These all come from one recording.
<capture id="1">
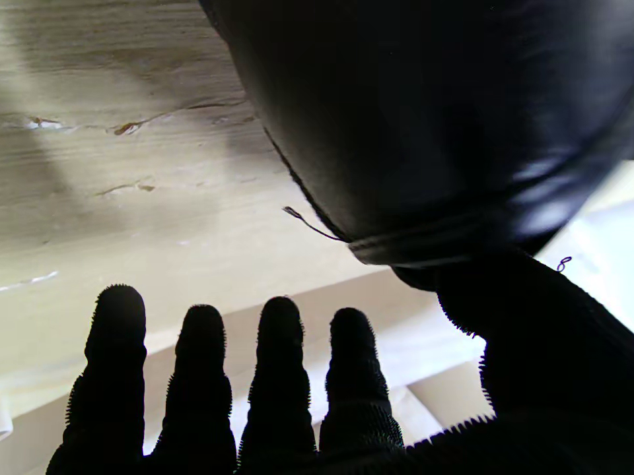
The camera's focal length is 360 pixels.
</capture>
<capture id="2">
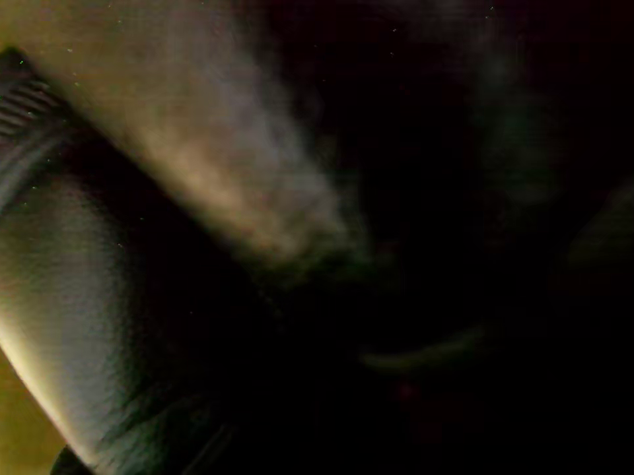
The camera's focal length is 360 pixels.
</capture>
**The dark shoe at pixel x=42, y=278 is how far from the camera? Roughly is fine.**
6 cm

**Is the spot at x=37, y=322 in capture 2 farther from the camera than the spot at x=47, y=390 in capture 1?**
No

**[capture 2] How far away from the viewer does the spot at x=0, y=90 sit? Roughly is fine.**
6 cm

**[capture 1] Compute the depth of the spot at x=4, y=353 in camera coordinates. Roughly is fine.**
29 cm

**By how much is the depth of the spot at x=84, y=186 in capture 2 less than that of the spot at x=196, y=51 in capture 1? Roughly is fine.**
5 cm

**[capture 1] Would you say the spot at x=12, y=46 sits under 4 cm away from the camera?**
No

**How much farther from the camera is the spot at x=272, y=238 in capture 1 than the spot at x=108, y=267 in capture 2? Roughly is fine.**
22 cm

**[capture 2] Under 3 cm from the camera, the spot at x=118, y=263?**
No

